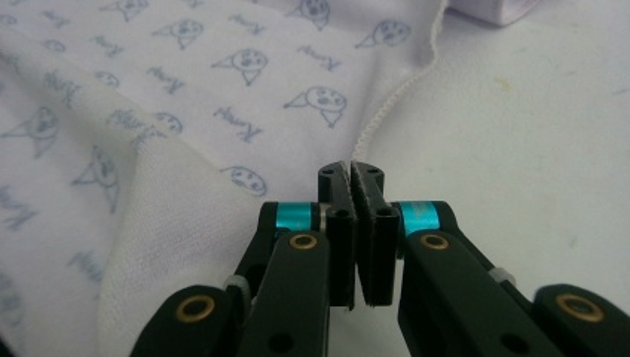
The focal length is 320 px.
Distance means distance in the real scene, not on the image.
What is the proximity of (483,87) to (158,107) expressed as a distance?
0.159 metres

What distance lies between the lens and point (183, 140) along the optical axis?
0.442ft

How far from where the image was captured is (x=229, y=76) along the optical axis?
0.164 metres

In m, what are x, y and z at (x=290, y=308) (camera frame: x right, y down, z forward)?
(-0.004, 0.021, 0.053)

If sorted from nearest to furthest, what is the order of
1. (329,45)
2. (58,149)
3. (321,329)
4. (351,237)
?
(321,329)
(351,237)
(58,149)
(329,45)

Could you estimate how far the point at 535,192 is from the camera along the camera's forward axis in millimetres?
127

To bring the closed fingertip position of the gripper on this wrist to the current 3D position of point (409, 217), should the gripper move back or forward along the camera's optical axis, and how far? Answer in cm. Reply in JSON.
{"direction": "back", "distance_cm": 3.3}

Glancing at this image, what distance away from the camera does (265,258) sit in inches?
2.83

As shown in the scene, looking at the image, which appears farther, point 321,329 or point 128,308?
point 128,308

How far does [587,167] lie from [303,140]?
118 millimetres

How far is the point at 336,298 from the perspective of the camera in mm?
81

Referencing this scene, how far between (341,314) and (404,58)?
0.399ft

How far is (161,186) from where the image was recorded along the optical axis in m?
0.106

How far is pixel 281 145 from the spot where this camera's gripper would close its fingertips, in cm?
3.5

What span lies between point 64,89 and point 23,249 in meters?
0.082

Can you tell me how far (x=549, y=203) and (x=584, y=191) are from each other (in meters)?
0.017

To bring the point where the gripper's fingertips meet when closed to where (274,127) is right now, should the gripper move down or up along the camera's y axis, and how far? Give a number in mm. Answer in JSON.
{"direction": "up", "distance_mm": 28}

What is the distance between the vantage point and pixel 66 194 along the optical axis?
4.58 inches

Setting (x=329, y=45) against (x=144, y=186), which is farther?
(x=329, y=45)

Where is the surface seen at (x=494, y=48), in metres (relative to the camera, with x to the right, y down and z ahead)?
(0.099, -0.072, 0.178)

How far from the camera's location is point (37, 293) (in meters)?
0.093

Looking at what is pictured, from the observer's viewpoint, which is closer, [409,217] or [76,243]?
[409,217]

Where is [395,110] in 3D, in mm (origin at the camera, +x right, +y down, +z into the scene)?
(38, -31, 151)

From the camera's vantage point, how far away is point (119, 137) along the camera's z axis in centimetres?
12.3

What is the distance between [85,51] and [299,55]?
0.396 feet

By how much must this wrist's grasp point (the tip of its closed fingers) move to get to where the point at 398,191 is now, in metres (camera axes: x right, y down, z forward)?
(0.025, -0.001, 0.017)

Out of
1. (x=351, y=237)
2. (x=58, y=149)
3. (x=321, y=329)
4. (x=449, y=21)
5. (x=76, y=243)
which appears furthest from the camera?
(x=449, y=21)
